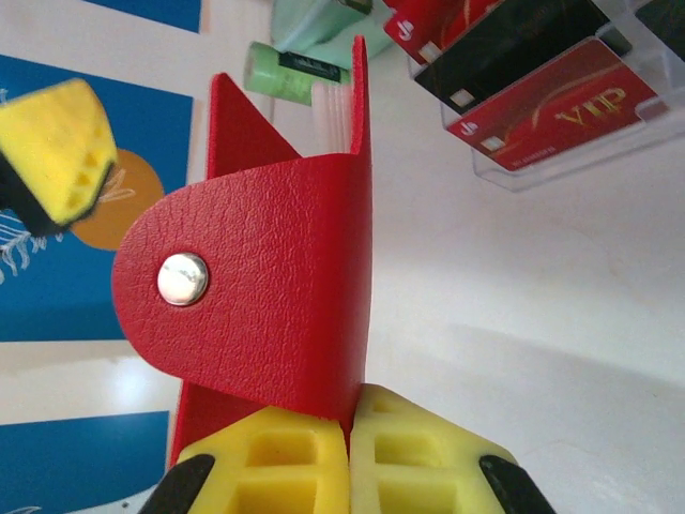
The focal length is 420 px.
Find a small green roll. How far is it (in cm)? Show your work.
Pixel: (286, 75)
Endpoints: (289, 100), (302, 56)
Apparent size = sqrt((302 - 289)^2 + (100 - 56)^2) = 46 px
Real size: about 4.6 cm
Depth = focal length * real size / apparent size = 420 * 4.6 / 46 = 42.0 cm
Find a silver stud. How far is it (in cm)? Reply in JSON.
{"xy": [184, 277], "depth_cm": 7.3}
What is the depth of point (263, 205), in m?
0.07
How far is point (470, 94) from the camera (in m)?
0.22
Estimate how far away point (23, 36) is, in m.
0.59
